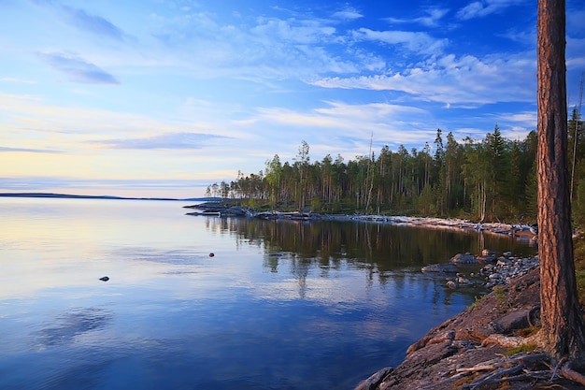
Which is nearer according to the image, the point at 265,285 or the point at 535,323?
the point at 535,323

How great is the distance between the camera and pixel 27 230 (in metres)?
59.3

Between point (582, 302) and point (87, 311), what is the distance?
62.7ft

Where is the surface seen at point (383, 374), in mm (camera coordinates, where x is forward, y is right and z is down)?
(11312, 2410, 4745)

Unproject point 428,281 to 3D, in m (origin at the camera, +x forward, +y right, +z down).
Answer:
(26.66, 8.47, 5.42)

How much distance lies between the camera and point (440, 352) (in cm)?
1124

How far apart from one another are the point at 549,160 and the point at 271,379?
30.7ft

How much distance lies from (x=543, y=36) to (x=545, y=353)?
20.4ft

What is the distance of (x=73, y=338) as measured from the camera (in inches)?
629

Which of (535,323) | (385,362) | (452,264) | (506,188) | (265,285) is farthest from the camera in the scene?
(506,188)

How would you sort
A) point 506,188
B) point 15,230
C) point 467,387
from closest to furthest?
1. point 467,387
2. point 15,230
3. point 506,188

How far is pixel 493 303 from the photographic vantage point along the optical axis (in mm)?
14328

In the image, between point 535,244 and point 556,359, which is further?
point 535,244

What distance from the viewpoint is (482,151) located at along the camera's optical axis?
262 ft

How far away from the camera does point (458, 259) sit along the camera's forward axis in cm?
3403

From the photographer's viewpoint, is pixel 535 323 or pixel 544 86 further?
pixel 535 323

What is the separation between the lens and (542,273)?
8.63 m

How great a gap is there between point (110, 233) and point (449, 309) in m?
51.5

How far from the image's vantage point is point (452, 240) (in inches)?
2085

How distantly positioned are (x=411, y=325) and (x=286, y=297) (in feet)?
23.6

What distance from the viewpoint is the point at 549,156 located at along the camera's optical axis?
27.6 feet

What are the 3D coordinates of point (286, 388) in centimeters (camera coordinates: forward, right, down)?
(1208, -17, 546)

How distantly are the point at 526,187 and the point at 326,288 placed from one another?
2441 inches
